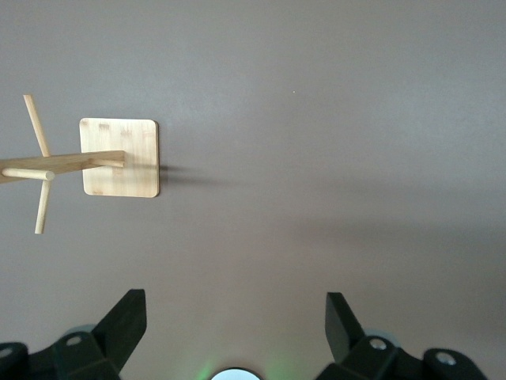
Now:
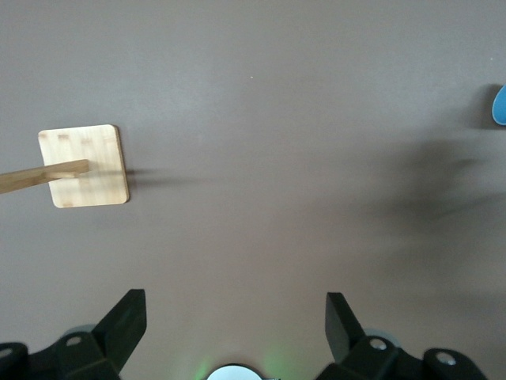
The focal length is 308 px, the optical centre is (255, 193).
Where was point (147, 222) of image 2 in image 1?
[173, 218]
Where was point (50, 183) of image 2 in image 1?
[84, 170]
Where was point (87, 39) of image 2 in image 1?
[141, 37]
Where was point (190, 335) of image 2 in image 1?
[199, 334]
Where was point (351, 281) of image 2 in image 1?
[363, 297]
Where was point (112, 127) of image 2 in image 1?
[153, 122]
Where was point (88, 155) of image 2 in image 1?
[126, 147]
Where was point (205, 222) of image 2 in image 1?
[230, 225]
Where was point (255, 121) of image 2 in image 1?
[291, 133]
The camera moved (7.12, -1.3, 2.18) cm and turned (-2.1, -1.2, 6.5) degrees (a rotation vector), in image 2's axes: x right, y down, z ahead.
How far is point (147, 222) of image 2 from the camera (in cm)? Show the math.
Same point in image 1: (173, 218)
Lens distortion: small
Without the rotation = (173, 218) rotated by (2.1, 1.2, -6.5) degrees = (183, 215)
Parallax in x = 183 - 147 = 36 px
Pixels from centre = 183 - 255 = -72 px
Depth = (focal length * move right - pixels from centre * move ahead) / parallax = (308 * 7.12 - (-72) * 2.18) / 36 = (2192.96 - (-156.96)) / 36 = 2349.92 / 36 = 65.3 cm
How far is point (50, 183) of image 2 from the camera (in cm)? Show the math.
Same point in image 1: (84, 170)
Lens distortion: small
Without the rotation = (84, 170) rotated by (2.1, 1.2, -6.5) degrees = (90, 178)
Parallax in x = 90 - 50 = 40 px
Pixels from centre = 90 - 255 = -165 px
Depth = (focal length * move right - pixels from centre * move ahead) / parallax = (308 * 7.12 - (-165) * 2.18) / 40 = (2192.96 - (-359.7)) / 40 = 2552.66 / 40 = 63.8 cm
